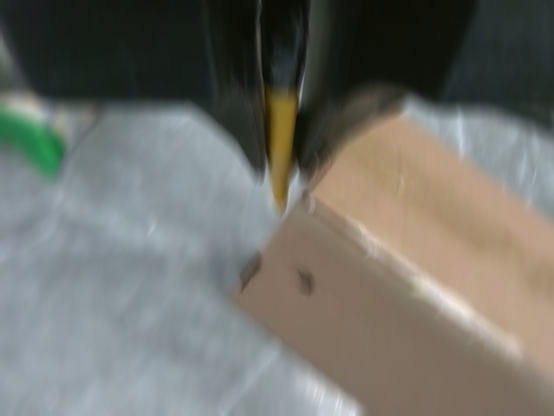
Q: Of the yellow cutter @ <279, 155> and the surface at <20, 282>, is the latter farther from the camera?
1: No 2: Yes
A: 2: Yes
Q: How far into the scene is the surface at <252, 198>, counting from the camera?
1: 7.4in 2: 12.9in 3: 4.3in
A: 2: 12.9in
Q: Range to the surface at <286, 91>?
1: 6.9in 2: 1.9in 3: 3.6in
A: 3: 3.6in
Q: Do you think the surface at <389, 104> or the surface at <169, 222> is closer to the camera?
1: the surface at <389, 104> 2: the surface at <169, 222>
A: 1: the surface at <389, 104>
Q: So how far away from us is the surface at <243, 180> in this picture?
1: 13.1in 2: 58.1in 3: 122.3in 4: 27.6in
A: 1: 13.1in
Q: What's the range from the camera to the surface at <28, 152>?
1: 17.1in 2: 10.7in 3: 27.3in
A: 2: 10.7in
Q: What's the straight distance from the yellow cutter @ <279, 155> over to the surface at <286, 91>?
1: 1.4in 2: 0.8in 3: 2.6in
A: 1: 1.4in
